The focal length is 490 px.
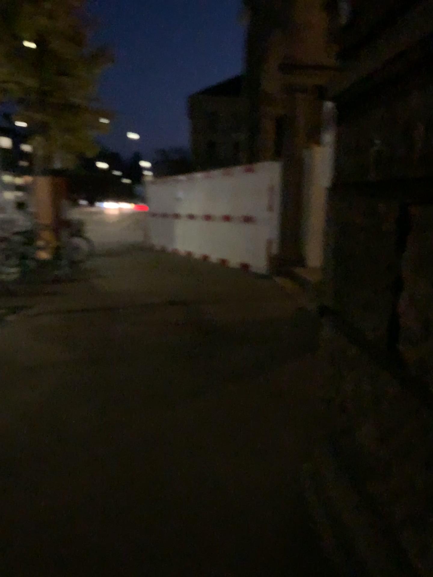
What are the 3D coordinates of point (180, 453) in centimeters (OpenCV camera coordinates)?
(-19, 94, 268)

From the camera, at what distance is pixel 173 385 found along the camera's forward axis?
3686 millimetres

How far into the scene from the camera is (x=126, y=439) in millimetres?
2844

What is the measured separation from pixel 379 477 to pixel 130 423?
1864mm

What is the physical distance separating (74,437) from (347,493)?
1.70m

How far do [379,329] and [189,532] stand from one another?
1.20 m

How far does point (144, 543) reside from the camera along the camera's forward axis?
1974 mm

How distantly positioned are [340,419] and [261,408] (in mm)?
1374

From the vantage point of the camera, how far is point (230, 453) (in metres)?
2.68

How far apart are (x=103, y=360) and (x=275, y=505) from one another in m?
2.42

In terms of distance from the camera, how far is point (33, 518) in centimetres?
214

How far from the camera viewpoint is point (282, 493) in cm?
230

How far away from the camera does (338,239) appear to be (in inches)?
76.3

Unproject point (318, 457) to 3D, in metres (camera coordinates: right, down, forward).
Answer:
(0.47, 0.81, 2.26)

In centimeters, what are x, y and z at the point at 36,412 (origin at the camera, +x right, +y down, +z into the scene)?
(-119, 86, 322)

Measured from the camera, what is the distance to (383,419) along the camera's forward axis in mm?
1501

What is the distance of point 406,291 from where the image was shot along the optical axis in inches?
53.5
